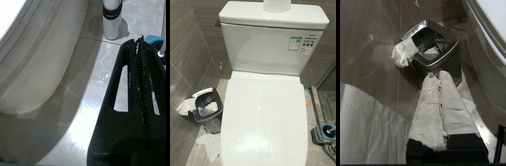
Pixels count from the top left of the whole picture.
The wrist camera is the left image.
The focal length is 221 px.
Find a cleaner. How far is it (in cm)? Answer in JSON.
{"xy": [112, 10], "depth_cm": 63.5}
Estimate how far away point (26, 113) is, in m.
0.671
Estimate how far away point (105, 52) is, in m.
0.762
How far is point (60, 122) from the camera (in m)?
0.661
